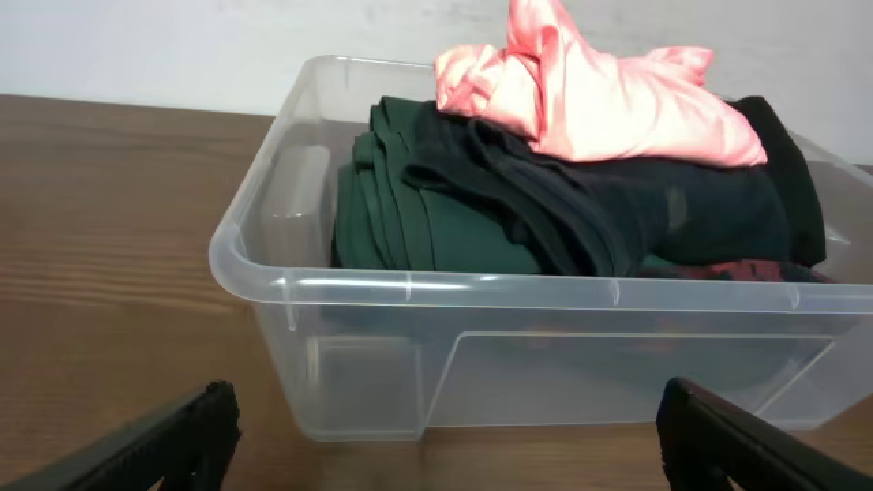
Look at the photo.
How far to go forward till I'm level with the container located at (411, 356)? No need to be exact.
0.09 m
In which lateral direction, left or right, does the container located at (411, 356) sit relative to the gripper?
Left
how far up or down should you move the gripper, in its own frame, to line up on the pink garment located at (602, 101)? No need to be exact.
0.04 m up
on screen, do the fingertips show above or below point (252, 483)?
Above
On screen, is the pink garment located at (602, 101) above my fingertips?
Yes
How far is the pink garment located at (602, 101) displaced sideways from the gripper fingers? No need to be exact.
0.09 m right
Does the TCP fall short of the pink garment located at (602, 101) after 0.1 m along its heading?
Yes
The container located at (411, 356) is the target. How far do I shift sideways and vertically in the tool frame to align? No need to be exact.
0.01 m left and 0.06 m down
